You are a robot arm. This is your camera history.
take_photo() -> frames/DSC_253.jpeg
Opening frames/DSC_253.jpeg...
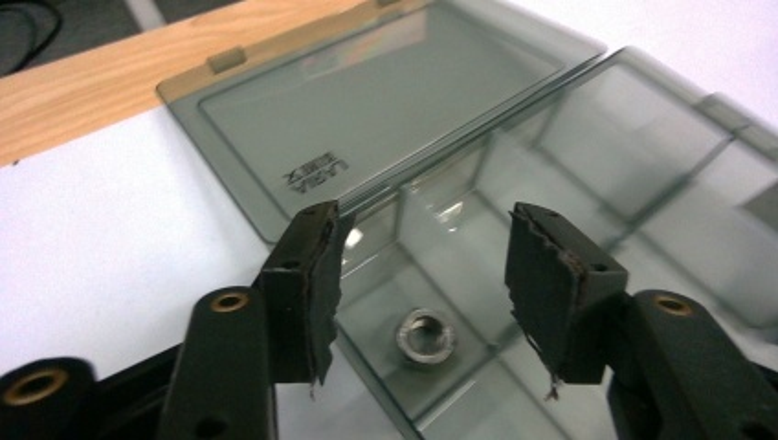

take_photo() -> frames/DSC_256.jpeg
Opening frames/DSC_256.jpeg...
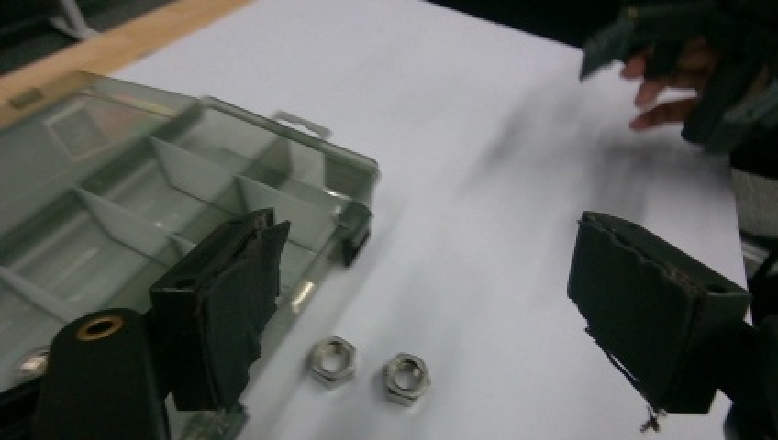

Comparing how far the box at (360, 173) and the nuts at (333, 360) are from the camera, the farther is the box.
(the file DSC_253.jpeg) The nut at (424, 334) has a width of 0.022 meters.
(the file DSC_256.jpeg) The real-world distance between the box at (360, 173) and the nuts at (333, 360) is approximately 0.107 meters.
